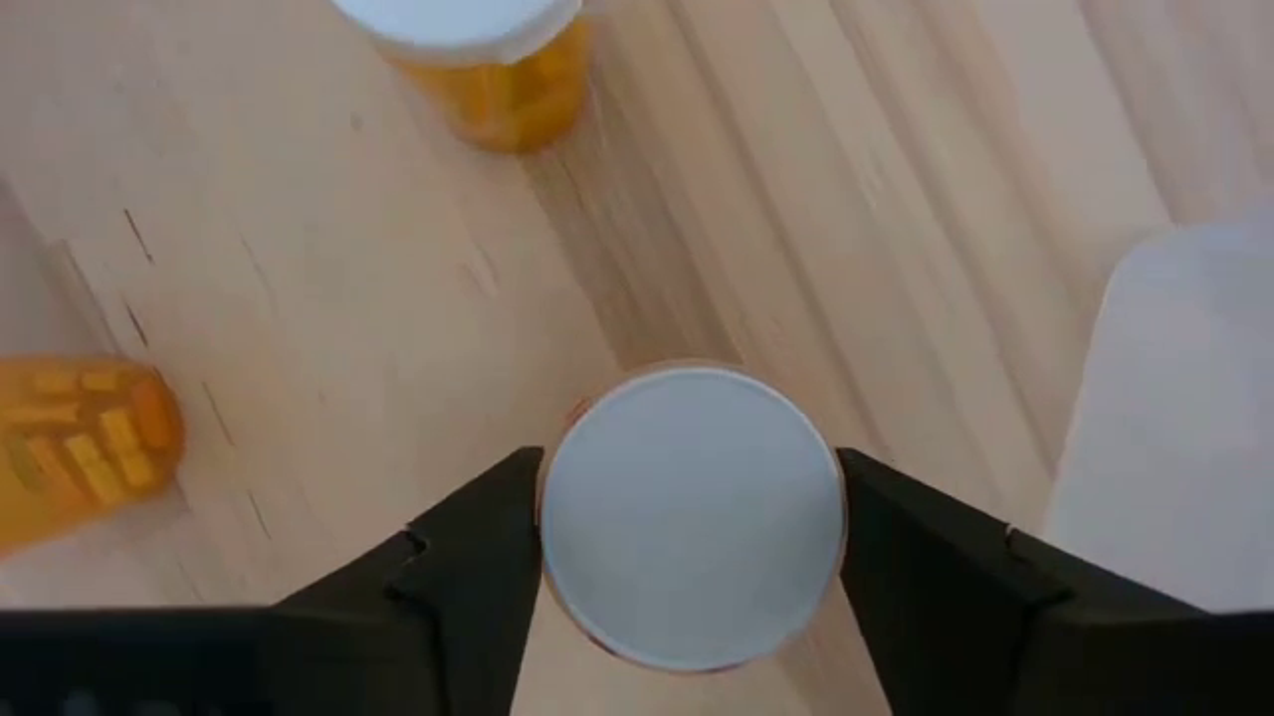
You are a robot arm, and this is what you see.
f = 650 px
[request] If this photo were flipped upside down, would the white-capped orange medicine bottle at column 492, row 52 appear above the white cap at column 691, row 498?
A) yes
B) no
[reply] B
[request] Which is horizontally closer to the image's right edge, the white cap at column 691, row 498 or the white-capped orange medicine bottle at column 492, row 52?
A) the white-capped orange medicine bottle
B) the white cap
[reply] B
